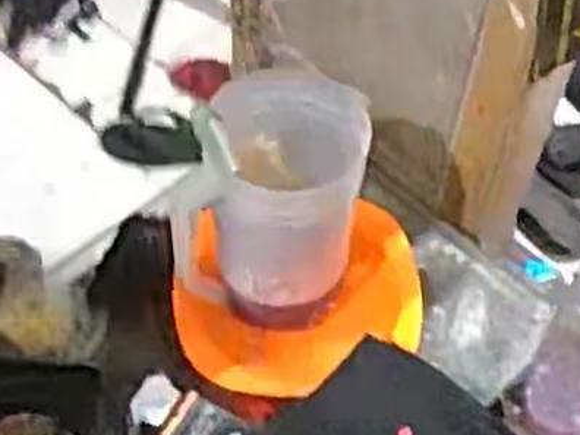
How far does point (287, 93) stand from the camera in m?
0.919

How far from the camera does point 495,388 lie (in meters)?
0.961

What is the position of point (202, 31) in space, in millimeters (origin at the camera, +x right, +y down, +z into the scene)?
(-200, -424, 2445)

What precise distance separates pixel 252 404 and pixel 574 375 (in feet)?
1.000

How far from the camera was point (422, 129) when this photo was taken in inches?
43.87

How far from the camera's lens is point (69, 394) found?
91.6 centimetres

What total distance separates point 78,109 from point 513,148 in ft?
4.443

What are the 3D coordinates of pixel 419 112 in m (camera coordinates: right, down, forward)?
(0.135, -0.109, 1.108)

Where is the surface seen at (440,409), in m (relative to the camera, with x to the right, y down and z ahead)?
(0.125, 0.160, 0.865)

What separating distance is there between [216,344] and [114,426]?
0.116 meters

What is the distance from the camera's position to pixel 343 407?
0.871 metres

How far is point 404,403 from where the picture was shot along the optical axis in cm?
86.8

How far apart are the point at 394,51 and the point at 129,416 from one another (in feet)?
1.541

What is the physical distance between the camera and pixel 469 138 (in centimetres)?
107.2

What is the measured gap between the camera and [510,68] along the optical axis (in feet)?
3.271

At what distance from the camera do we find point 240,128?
0.952 meters
